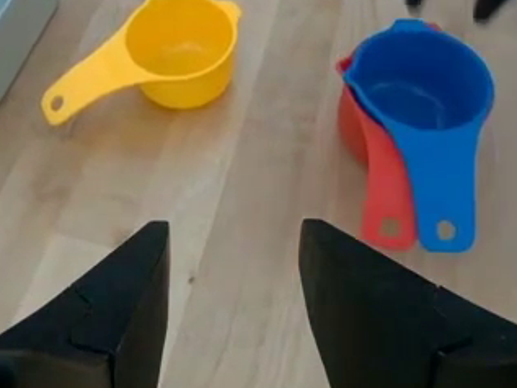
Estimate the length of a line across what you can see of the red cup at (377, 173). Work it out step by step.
Real size ≈ 7.9 cm
Endpoints: (364, 111), (393, 250)
Apparent size = sqrt((393 - 364)^2 + (250 - 111)^2) = 142 px
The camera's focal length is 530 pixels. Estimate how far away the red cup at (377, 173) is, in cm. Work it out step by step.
Depth = focal length * real size / apparent size = 530 * 7.9 / 142 = 29.5 cm
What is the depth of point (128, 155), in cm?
35.8
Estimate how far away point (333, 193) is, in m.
0.33
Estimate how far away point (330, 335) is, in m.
0.09
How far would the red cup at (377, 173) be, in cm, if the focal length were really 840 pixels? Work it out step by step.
Depth = focal length * real size / apparent size = 840 * 7.9 / 142 = 46.7 cm
